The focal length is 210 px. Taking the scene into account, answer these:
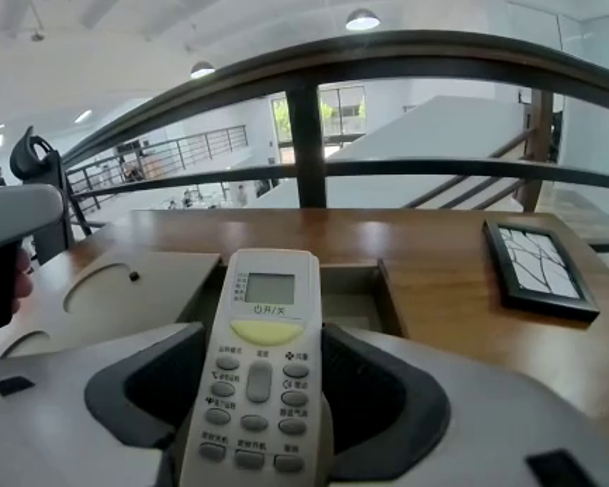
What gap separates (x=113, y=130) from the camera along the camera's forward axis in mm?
432

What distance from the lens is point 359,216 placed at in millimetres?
333

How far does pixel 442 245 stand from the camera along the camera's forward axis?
0.250 m

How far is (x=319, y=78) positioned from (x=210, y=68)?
14.429ft

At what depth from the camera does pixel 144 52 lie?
2658 millimetres

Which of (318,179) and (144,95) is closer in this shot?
(318,179)

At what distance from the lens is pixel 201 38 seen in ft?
10.774

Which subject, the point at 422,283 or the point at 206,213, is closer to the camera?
the point at 422,283

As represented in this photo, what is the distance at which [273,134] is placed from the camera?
6785 millimetres

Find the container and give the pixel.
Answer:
[355, 294]

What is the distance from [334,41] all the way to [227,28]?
18.588 ft

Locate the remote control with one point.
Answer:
(260, 382)

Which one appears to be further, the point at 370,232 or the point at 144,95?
the point at 144,95

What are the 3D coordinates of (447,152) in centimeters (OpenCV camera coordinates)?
(118.7, -69.0, 152.5)

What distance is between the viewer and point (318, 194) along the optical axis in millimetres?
443

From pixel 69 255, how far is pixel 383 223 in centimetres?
64.3

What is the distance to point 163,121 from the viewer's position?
15.88 inches

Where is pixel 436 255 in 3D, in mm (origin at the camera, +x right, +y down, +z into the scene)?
(153, 16, 236)

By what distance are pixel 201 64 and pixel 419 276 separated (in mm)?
4690
